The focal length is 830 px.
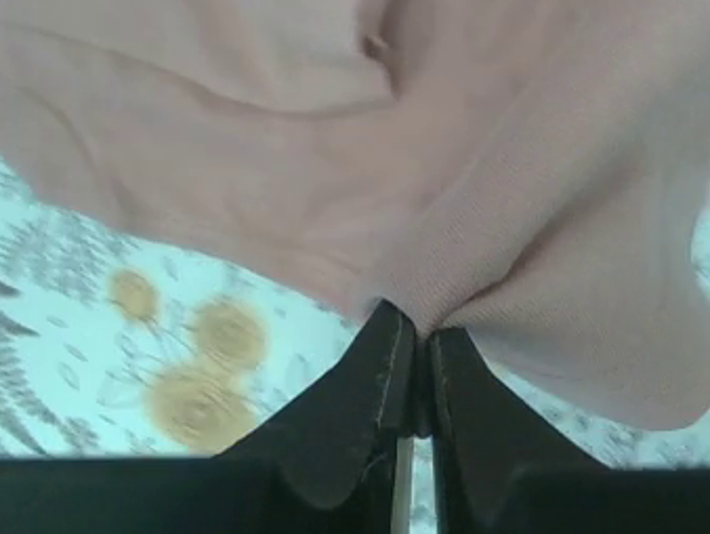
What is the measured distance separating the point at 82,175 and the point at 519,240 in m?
0.197

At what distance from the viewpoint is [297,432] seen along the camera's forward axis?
87 millimetres

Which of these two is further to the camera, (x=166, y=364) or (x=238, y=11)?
(x=166, y=364)

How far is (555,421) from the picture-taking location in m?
0.296

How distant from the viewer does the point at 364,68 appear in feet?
0.801

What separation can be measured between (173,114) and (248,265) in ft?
0.194

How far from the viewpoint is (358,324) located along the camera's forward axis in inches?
11.58

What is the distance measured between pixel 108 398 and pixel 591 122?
0.829ft

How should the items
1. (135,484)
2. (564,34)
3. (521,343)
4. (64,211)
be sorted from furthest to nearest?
1. (64,211)
2. (564,34)
3. (521,343)
4. (135,484)

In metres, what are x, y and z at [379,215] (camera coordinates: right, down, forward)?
(0.008, -0.017, 0.272)

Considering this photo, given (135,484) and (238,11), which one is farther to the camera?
(238,11)

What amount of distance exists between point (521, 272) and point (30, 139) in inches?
8.31

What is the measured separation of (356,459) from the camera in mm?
79

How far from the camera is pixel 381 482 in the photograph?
71 mm

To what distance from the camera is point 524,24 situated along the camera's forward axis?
0.756ft

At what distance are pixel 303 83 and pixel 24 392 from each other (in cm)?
19.5

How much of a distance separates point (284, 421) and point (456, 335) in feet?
0.124

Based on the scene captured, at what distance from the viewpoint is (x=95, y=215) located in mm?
305

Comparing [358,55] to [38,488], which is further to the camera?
[358,55]

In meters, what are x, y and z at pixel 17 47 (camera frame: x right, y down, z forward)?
(-0.112, -0.073, 0.278)

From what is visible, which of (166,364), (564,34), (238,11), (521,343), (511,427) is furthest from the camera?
(166,364)

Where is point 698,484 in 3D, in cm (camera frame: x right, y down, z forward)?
(1.4, 0.9, 3.3)

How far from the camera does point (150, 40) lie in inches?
10.29
